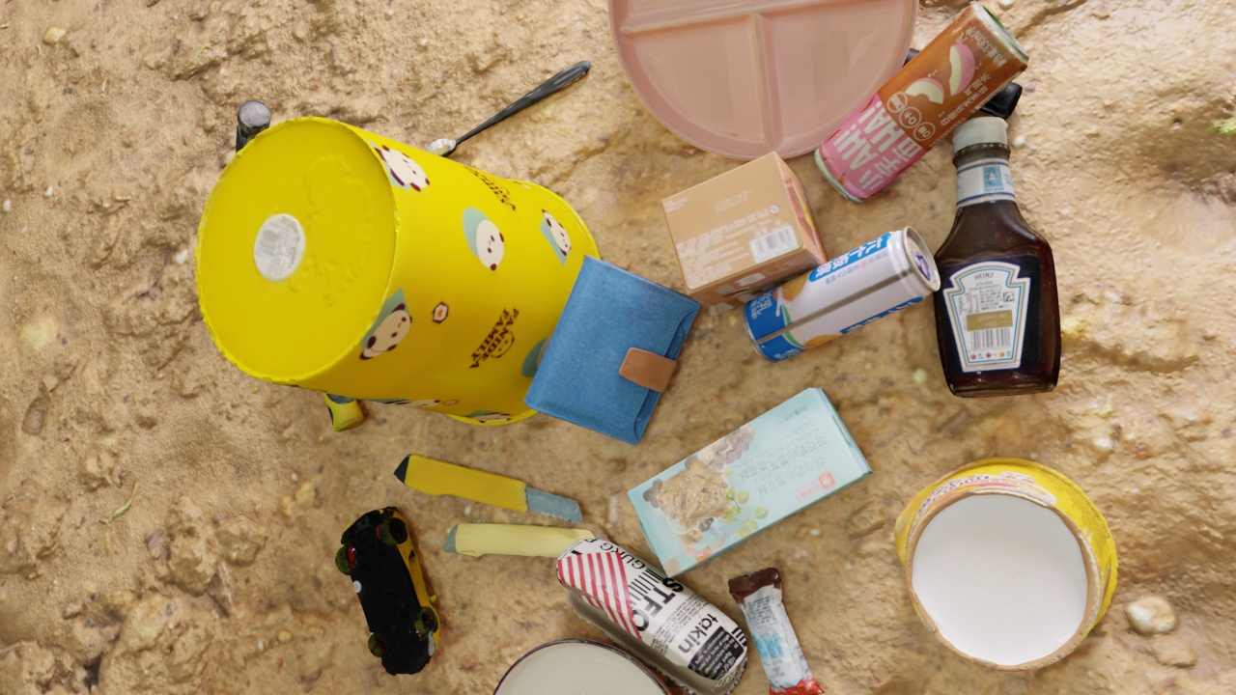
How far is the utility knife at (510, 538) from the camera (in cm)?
77.3
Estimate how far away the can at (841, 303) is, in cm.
64.6
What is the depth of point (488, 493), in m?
0.787
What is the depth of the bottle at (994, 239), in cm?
62.3
